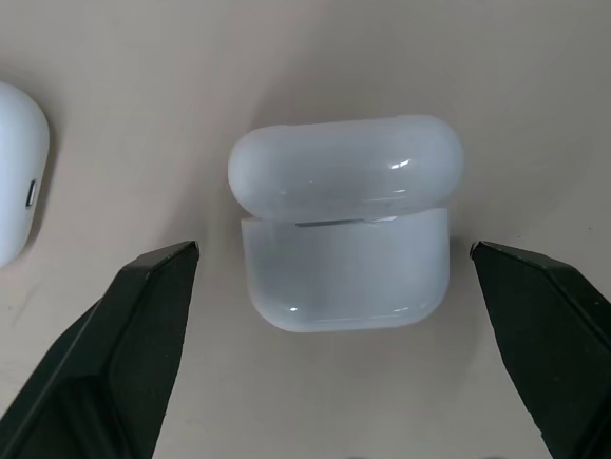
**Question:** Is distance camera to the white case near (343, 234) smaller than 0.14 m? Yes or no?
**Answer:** Yes

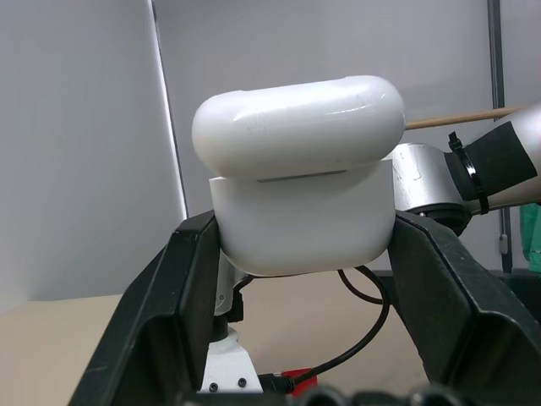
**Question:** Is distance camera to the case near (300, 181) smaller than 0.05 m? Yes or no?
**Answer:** No

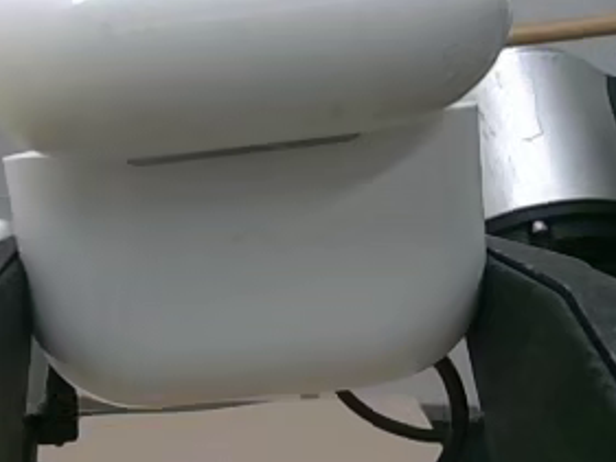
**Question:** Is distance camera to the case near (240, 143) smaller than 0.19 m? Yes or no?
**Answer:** Yes

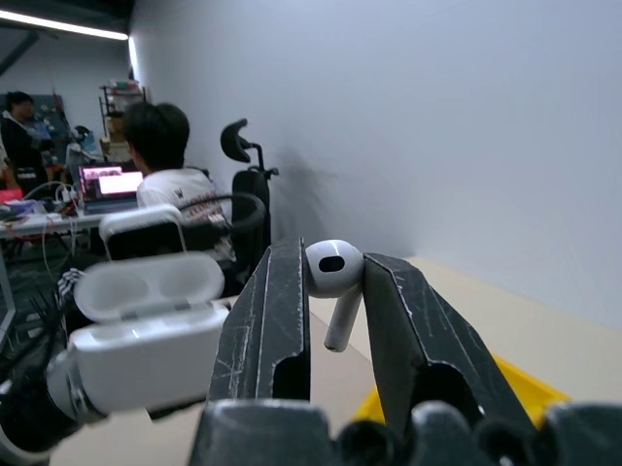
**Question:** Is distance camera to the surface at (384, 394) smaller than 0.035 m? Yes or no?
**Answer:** No

